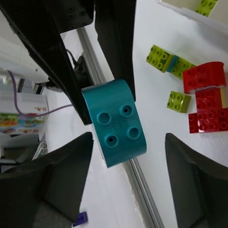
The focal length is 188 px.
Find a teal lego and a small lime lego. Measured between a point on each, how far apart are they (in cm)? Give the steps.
Teal lego: pixel (114, 122), depth ≈ 12.6 cm
Small lime lego: pixel (178, 100), depth ≈ 31.8 cm
Gap across the image ≈ 9.1 cm
Depth gap = 31.8 - 12.6 = 19.2 cm
Total distance = sqrt(gap across the image^2 + depth gap^2) = sqrt(9.1^2 + 19.2^2) = 21.2 cm
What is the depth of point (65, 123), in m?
0.736
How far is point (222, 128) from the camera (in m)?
0.253
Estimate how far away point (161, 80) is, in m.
0.377
